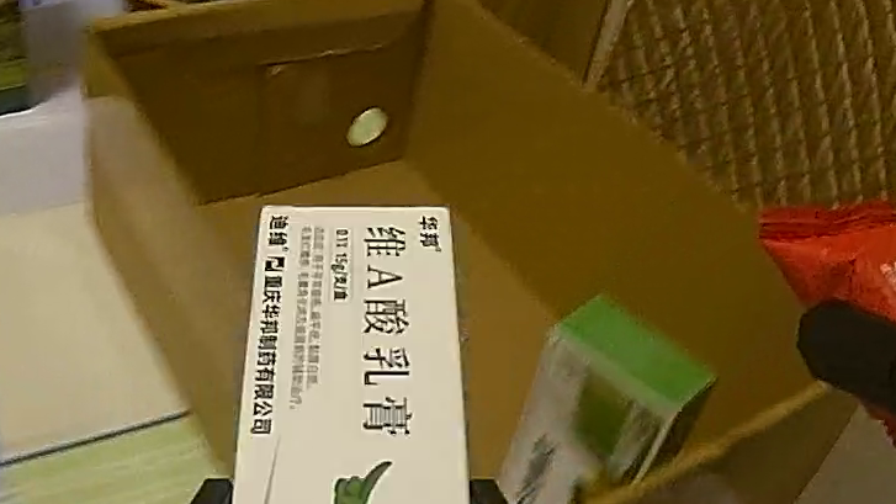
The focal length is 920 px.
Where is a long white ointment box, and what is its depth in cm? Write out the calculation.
Pixel: (355, 430)
Endpoints: (233, 478), (468, 478)
Size in the image = 468 - 233 = 235 px
Physical size ≈ 3.8 cm
Depth = focal length × physical size / size in the image = 920 × 3.8 / 235 = 14.9 cm
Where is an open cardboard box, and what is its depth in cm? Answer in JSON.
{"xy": [248, 54], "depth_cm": 49.0}
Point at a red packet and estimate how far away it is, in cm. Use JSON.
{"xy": [864, 258], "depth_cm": 18.8}
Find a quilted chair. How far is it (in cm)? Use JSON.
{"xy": [802, 48], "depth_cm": 76.9}
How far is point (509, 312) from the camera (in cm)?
50.9
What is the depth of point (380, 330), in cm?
16.4
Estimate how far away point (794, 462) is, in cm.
33.2
